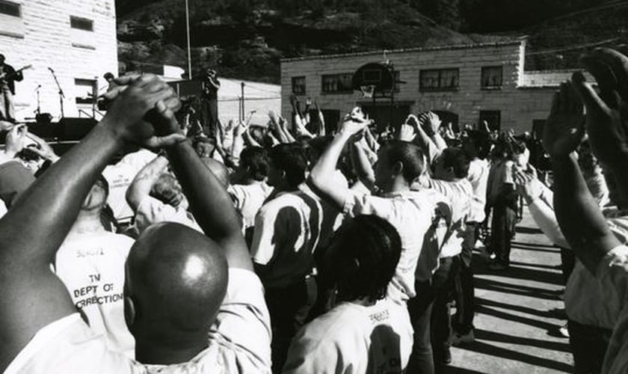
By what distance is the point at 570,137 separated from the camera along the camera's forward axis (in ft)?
6.10

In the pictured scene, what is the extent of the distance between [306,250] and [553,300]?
13.8ft

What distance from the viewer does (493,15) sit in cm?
6681

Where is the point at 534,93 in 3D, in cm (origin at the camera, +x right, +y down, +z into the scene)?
(1047, -441, 2361)

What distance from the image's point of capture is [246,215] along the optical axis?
15.2 feet

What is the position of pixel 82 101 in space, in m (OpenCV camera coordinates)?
(-8.74, -3.23, 18.81)

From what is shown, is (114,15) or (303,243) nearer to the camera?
(303,243)

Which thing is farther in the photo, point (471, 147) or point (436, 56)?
point (436, 56)

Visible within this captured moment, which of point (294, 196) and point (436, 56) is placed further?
point (436, 56)

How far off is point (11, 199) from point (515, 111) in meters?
24.2

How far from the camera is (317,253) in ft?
13.3

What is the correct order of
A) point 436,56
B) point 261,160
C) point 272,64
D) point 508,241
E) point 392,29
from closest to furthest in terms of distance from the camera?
point 261,160, point 508,241, point 436,56, point 392,29, point 272,64

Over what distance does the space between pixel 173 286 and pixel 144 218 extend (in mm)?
2062

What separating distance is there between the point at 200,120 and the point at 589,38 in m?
40.5

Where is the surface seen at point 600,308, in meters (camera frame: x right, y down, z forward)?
(1.60, 0.68, 2.77)

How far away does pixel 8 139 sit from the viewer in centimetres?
462

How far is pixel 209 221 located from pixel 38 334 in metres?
0.71

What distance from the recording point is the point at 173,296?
4.26ft

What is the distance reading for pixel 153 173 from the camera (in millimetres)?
3436

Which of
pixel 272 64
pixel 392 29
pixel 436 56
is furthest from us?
pixel 272 64

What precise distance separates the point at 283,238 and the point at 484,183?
161 inches

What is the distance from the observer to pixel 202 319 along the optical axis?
4.42ft

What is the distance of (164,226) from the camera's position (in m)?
1.43
